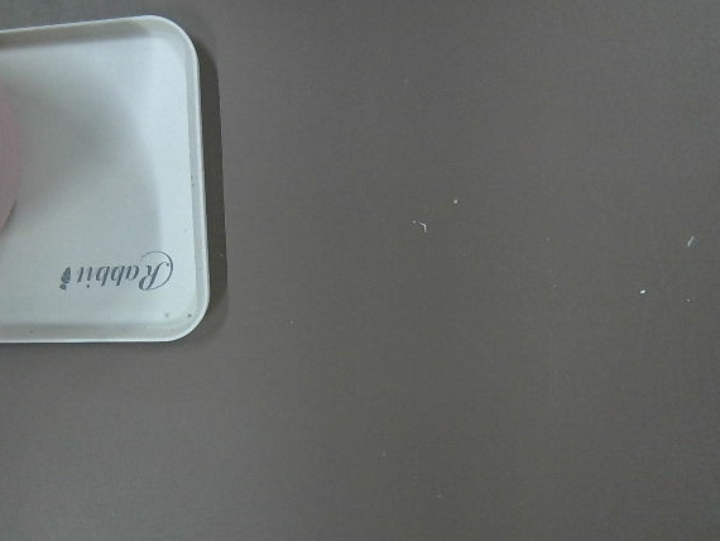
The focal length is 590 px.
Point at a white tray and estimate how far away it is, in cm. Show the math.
Location: (109, 211)
Edges: (56, 25), (60, 341)
Apparent size = sqrt((60 - 56)^2 + (341 - 25)^2) = 316 px
Actual size ≈ 22.5 cm
Depth = focal length * actual size / apparent size = 590 * 22.5 / 316 = 42.0 cm
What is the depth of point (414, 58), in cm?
38.9
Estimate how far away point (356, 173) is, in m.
0.399
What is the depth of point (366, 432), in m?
0.414
